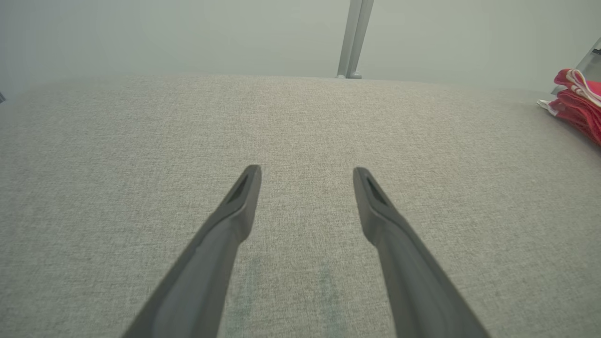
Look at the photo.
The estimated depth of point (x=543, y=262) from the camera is 163 mm.
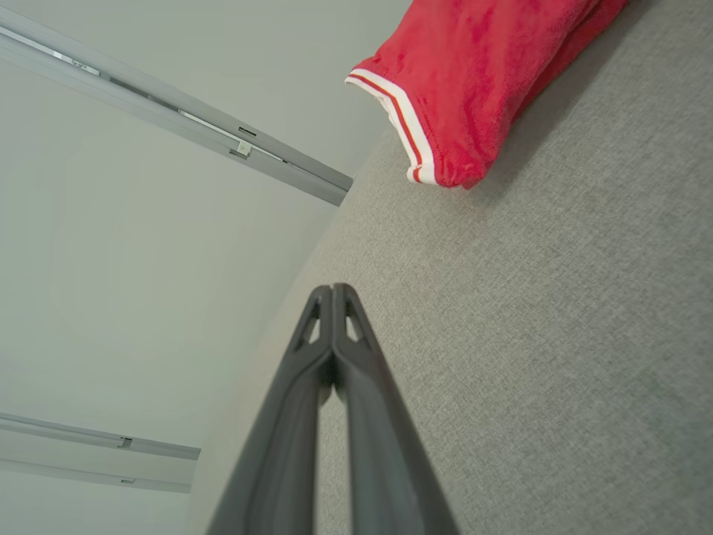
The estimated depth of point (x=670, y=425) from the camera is 122 mm.
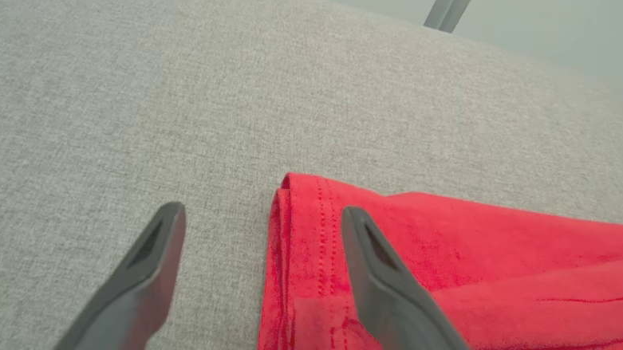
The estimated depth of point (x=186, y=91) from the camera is 216 mm.
